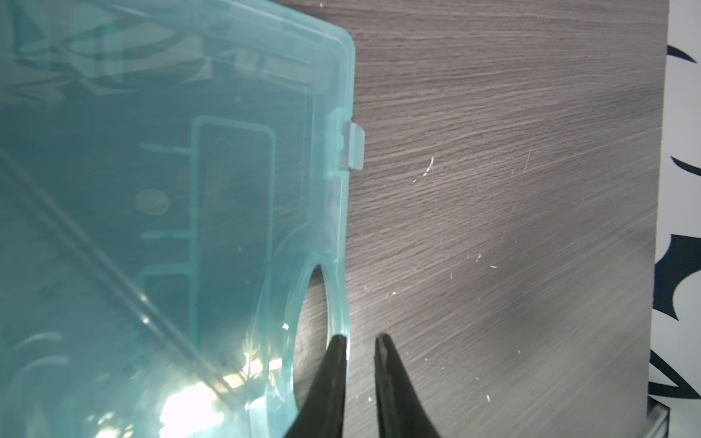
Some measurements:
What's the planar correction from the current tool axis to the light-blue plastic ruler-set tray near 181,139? Left 6 centimeters, then up 7 centimeters.
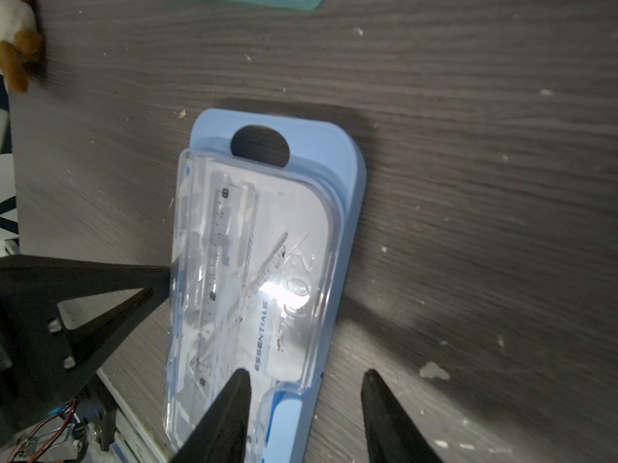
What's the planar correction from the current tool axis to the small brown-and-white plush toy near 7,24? Left 32 centimeters, then up 15 centimeters.
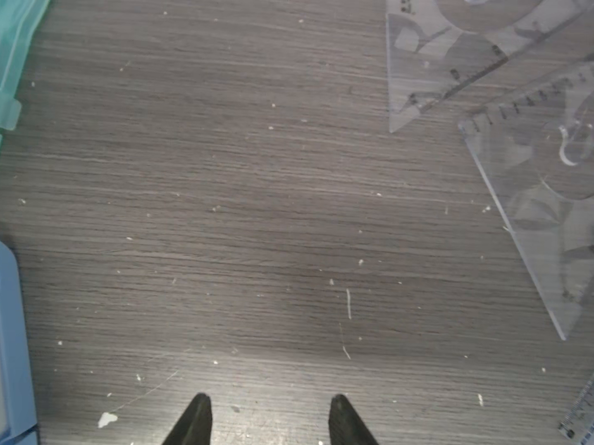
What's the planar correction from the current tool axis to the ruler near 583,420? Right 18 centimeters, then down 7 centimeters.
